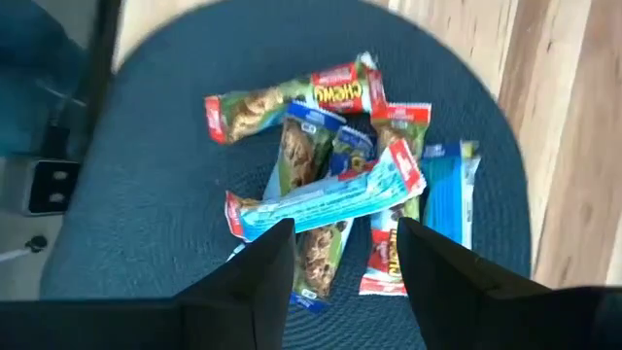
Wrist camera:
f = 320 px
Distance, the spot at [267, 86] to the spot at [586, 140], in cm? Format: JSON
Answer: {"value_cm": 22.6}
Please report how much more distance separates the camera from the spot at [267, 86] than from the spot at [379, 260]. Answer in cm. Format: JSON
Answer: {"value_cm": 4.6}
From where this photo was taken, how far away is the spot at [188, 274], in cm? Format: JSON
Answer: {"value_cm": 25.4}
Of the spot at [77, 257] and the spot at [460, 196], is the latter farther from the camera? Format: JSON
Answer: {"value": false}
Please report the distance between the lens and the spot at [586, 140]. Answer in cm. Format: JSON
Answer: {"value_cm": 20.6}
